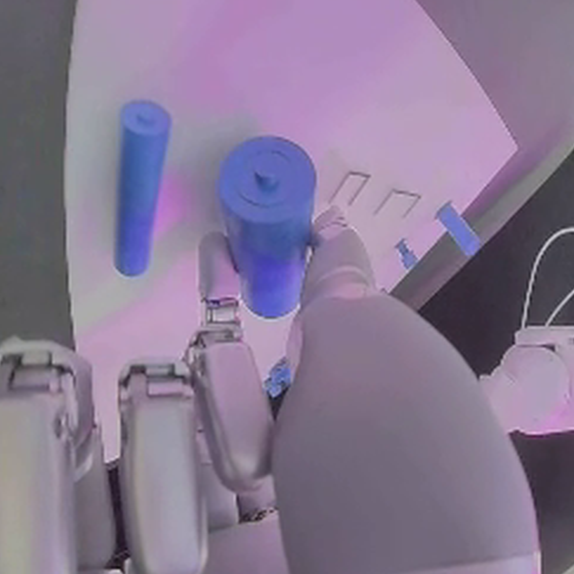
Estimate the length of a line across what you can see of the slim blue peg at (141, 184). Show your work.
True size: about 4.8 cm
Edge pixels: (137, 275), (146, 103)
Apparent size = sqrt((146 - 137)^2 + (275 - 103)^2) = 172 px
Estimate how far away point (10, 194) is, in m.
0.07
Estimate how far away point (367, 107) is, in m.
0.12
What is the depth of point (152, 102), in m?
0.08
